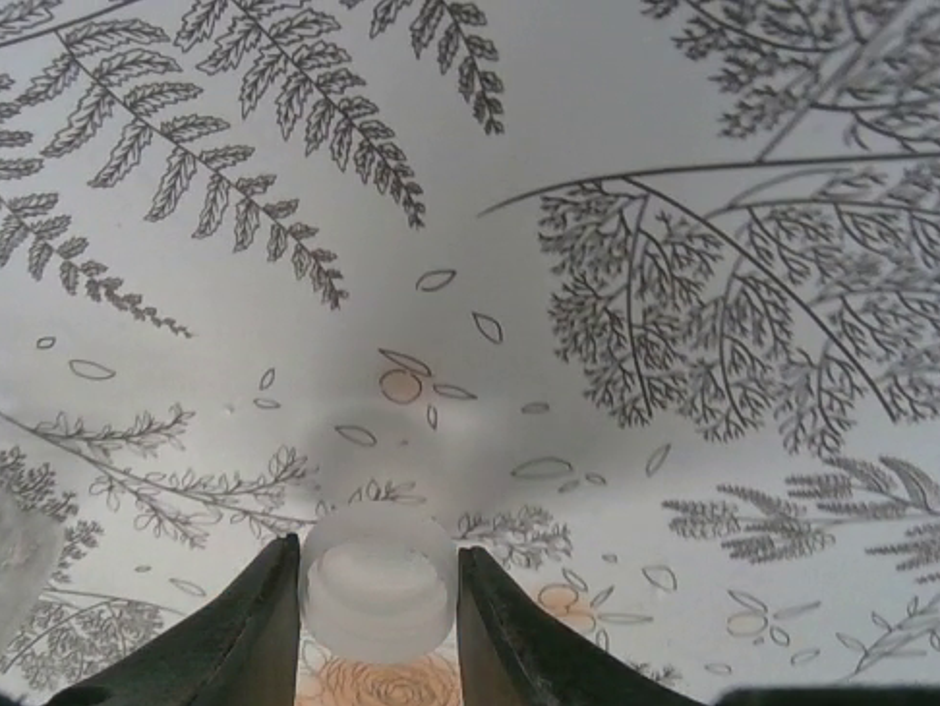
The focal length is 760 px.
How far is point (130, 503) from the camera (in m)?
0.16
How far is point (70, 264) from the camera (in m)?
0.13
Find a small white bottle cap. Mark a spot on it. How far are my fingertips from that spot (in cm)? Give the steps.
Where the fingertips would meet: at (379, 557), depth ≈ 14.9 cm
Small white bottle cap: at (378, 563), depth ≈ 14.6 cm
Forward = object depth - fingertip depth = 14.6 - 14.9 = -0.3 cm
Right of the fingertips ≈ 0.0 cm
Down from the fingertips ≈ 0.1 cm
Straight-line distance = √(forward² + right² + down²) = √((-0.3)² + 0.0² + 0.1²) = 0.3 cm
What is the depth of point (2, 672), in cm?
21.0
